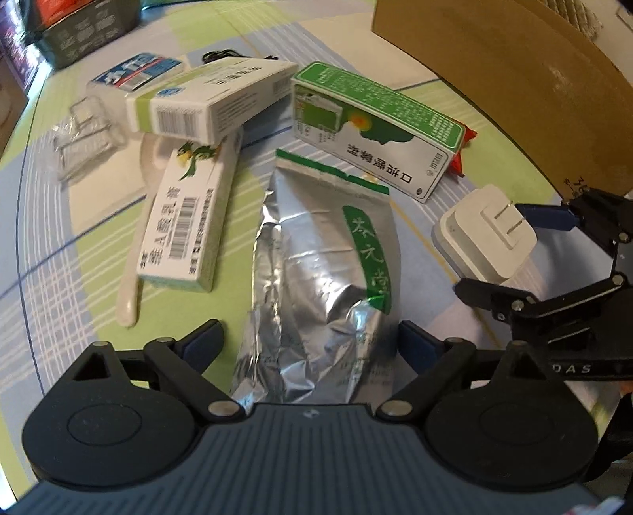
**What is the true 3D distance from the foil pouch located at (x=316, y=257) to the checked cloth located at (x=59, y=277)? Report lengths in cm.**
approx. 19.1 cm

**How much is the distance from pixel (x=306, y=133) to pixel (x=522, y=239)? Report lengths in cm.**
approx. 17.2 cm

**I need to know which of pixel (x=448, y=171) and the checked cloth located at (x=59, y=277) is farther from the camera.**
pixel (x=448, y=171)

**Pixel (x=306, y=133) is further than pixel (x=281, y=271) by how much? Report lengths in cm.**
approx. 7.5 cm

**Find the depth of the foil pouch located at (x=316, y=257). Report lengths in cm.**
approx. 13.1 cm

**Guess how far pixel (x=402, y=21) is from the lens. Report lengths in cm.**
approx. 24.6 cm

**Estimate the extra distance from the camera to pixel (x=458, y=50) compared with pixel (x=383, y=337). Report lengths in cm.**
approx. 9.9 cm

